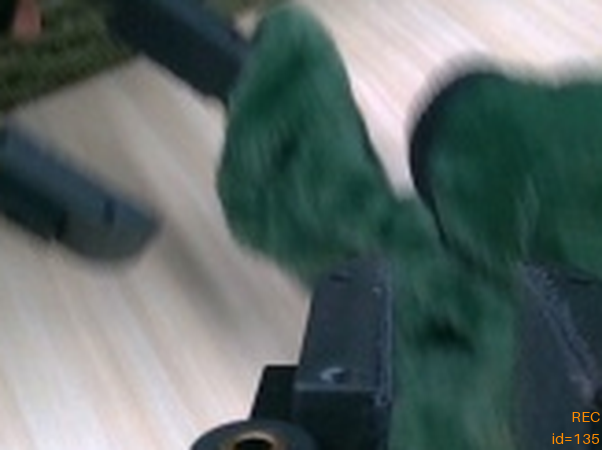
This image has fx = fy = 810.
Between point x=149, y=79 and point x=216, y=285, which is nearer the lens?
Point x=216, y=285

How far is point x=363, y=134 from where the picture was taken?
0.203 metres

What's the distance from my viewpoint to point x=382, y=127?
0.296 metres

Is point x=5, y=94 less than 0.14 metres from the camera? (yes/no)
No

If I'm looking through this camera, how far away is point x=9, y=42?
0.314 metres

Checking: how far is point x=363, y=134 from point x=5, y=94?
0.182 metres

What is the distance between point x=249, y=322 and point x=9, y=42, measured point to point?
0.151 metres

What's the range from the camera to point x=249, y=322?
0.248 metres

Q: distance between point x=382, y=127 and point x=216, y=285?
0.088 metres

